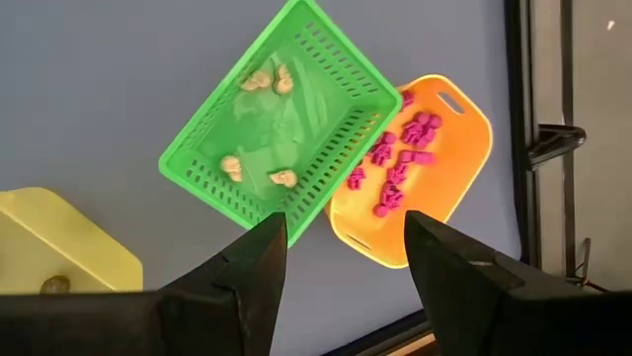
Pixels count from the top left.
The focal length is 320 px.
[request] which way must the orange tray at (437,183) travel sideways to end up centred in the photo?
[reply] left
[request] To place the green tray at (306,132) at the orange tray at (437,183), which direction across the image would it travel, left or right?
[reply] right
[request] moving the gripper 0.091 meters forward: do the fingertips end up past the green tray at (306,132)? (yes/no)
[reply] No
